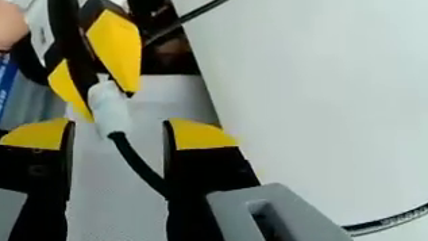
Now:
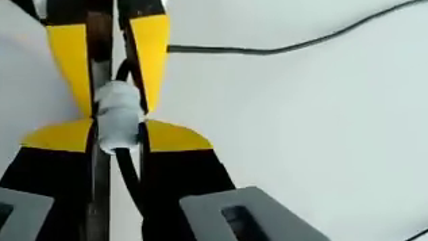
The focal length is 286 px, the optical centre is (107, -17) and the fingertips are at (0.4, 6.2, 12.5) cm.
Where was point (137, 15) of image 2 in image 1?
[89, 26]
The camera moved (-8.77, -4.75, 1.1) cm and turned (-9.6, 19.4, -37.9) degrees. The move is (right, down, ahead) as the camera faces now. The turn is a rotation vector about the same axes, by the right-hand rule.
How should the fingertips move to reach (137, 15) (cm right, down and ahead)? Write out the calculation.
In image 1: (89, 26)
Lens distortion: small
Corrected for the turn = (89, 26) rotated by (9.6, -19.4, 37.9) degrees = (-16, -72)
Parallax in x = -16 - 137 = -153 px
Pixels from centre = -16 - 107 = -123 px
Depth = (focal length * move right - pixels from centre * move ahead) / parallax = (286 * (-8.77) - (-123) * 1.1) / (-153) = (-2508.22 - (-135.3)) / (-153) = -2372.92 / (-153) = 15.5 cm
Right of the camera = (x - centre x) * depth / focal length = (137 - 107) * 15.5 / 286 = 1.6 cm
Down from the camera = (y - centre y) * depth / focal length = (15 - (-17)) * 15.5 / 286 = 1.7 cm
From the fingertips = (right, down, depth) - fingertips = (1.6, 1.7, 15.5) - (0.4, 6.2, 12.5) = (1.2, -4.5, 3.0) cm
Between the fingers? no
